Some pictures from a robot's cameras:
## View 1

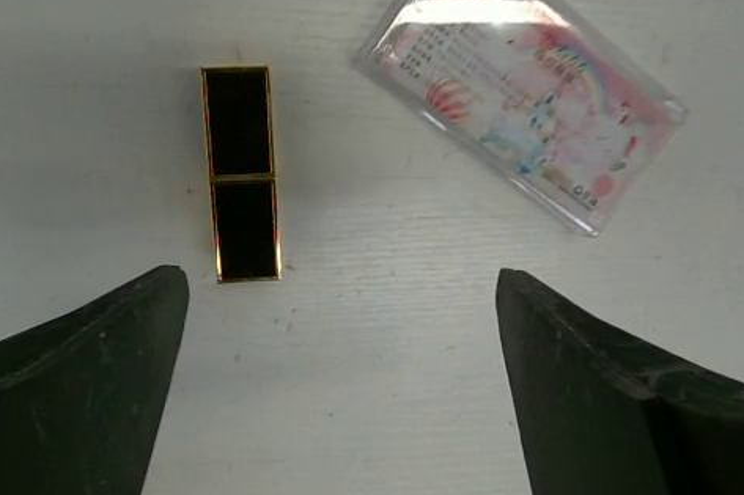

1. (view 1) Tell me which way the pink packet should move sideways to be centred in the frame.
Left.
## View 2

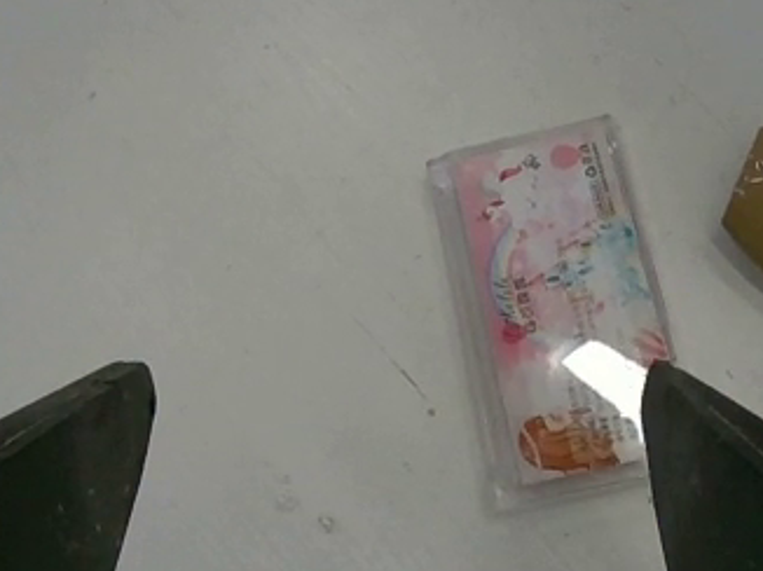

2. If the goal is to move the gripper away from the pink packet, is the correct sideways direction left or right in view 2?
Left.
